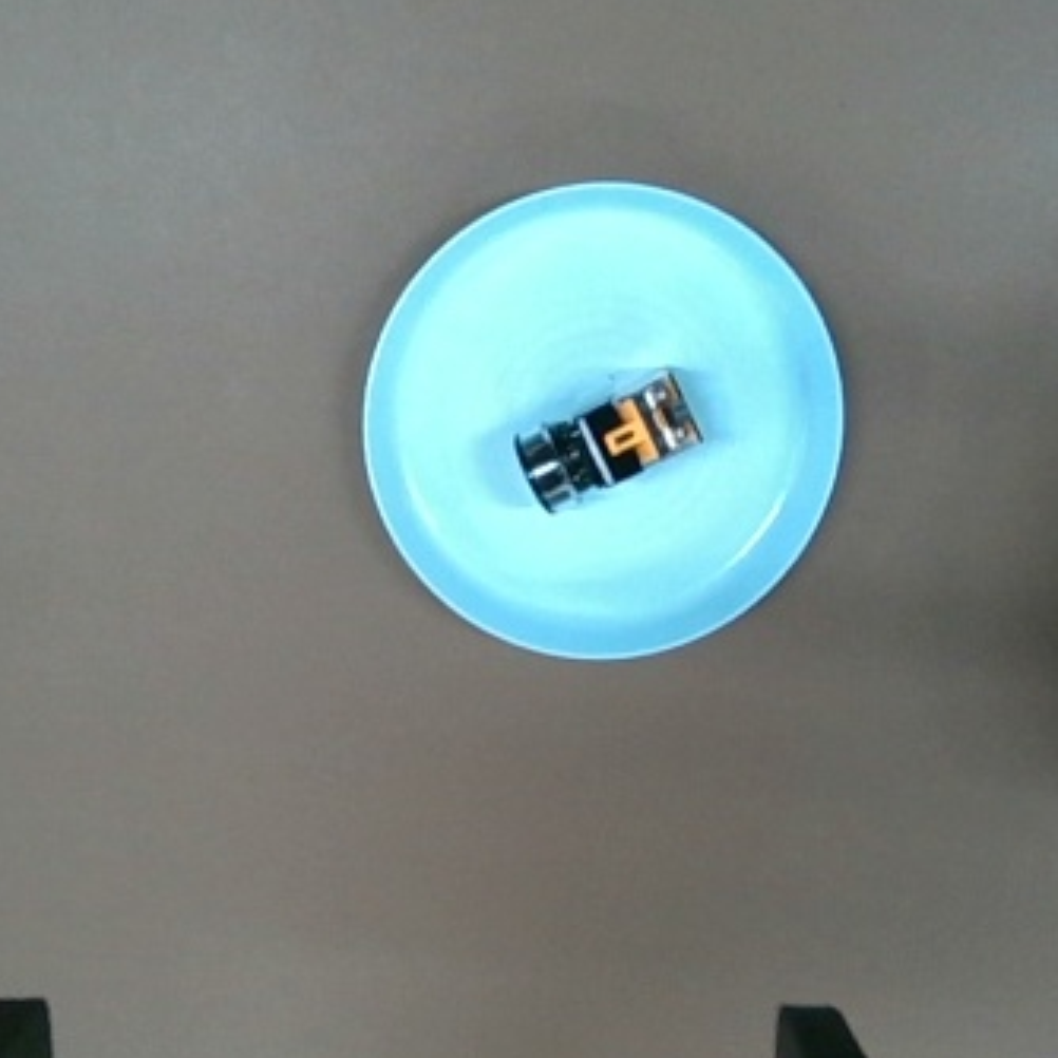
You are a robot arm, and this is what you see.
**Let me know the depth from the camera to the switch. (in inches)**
18.1 inches

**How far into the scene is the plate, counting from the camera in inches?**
20.1 inches

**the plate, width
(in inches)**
7.4 inches

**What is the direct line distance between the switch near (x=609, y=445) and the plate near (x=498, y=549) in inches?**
2.9 inches

